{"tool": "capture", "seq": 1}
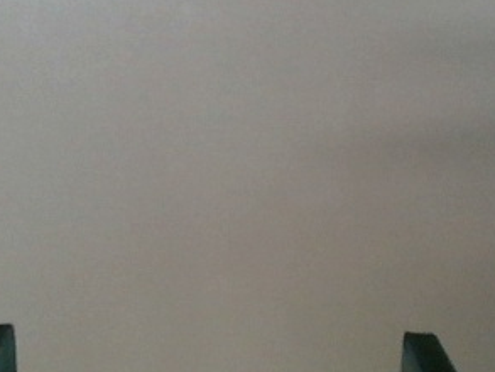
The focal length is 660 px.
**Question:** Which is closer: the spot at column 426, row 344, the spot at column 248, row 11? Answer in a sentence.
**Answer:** Checking the spot at column 426, row 344 against the spot at column 248, row 11, the one with less depth is the spot at column 426, row 344.

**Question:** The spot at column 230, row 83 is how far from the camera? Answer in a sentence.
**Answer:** The spot at column 230, row 83 sits 634 millimetres from the camera.

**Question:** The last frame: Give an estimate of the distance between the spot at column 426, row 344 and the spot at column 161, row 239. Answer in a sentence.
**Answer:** A straight line from the spot at column 426, row 344 to the spot at column 161, row 239 would be 558 millimetres long.

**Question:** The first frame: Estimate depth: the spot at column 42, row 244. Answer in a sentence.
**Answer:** By my estimate, the spot at column 42, row 244 is 694 millimetres from the camera.

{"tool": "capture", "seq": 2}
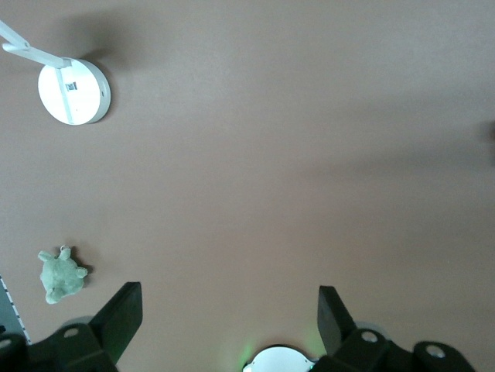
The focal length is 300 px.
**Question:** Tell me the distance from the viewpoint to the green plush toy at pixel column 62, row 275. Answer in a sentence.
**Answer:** By my estimate, the green plush toy at pixel column 62, row 275 is 656 millimetres from the camera.

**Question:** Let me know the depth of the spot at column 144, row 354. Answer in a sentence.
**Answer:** From the lens, the spot at column 144, row 354 is about 761 millimetres away.

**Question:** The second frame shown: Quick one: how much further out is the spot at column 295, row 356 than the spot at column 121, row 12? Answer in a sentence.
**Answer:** Relative to the spot at column 121, row 12, the spot at column 295, row 356 is further back by 174 millimetres.

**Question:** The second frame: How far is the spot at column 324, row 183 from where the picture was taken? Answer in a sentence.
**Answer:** Relative to the camera, the spot at column 324, row 183 sits at a depth of 581 millimetres.

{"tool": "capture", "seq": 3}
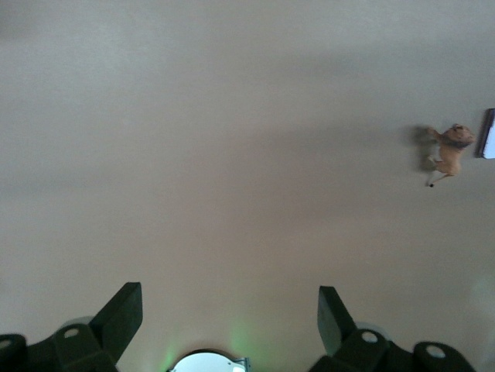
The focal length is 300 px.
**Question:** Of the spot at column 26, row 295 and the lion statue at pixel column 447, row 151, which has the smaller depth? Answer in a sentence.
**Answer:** For the spot at column 26, row 295 versus the lion statue at pixel column 447, row 151, closer to the camera is the lion statue at pixel column 447, row 151.

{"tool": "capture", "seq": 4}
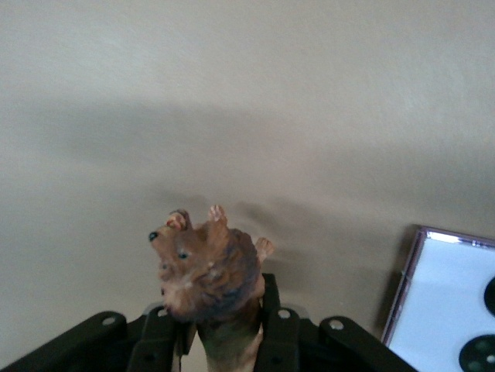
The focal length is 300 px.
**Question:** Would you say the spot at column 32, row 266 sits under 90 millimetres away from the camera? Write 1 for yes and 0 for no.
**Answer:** 0

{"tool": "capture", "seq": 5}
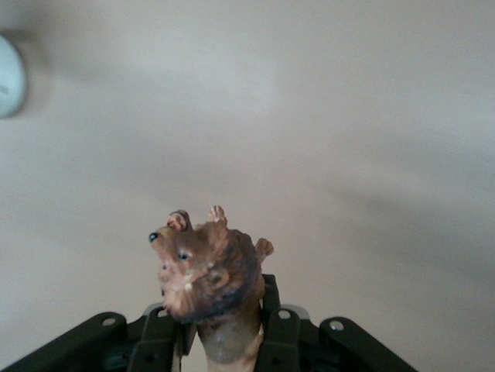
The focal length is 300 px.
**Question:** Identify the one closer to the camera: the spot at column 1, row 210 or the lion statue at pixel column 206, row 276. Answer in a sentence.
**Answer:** In the depth comparison of the spot at column 1, row 210 and the lion statue at pixel column 206, row 276, the closer one is the lion statue at pixel column 206, row 276.

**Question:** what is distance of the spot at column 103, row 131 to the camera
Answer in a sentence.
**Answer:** In camera coordinates, the spot at column 103, row 131 has a depth of 392 millimetres.

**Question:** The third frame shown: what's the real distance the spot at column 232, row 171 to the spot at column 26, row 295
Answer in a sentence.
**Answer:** Measured in 3D, the distance from the spot at column 232, row 171 to the spot at column 26, row 295 is 473 millimetres.

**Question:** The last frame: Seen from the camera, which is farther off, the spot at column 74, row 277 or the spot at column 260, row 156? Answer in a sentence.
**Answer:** Of the spot at column 74, row 277 and the spot at column 260, row 156, the one with the larger depth is the spot at column 74, row 277.

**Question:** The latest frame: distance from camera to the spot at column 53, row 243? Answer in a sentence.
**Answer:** In camera coordinates, the spot at column 53, row 243 has a depth of 464 millimetres.

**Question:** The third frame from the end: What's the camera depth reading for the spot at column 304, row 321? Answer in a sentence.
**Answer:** Measured from the camera, the spot at column 304, row 321 is 666 millimetres away.

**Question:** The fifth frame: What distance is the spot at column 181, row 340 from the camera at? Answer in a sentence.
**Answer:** The camera is separated from the spot at column 181, row 340 by 121 millimetres.

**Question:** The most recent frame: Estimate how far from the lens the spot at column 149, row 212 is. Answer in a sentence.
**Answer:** The spot at column 149, row 212 lies at roughly 402 millimetres from the camera.

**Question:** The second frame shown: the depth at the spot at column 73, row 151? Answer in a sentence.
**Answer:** The distance from the camera to the spot at column 73, row 151 is 608 millimetres.

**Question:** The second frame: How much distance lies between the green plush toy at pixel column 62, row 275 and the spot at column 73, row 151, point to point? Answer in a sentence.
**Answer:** The vector from the green plush toy at pixel column 62, row 275 to the spot at column 73, row 151 has a length of 277 millimetres.

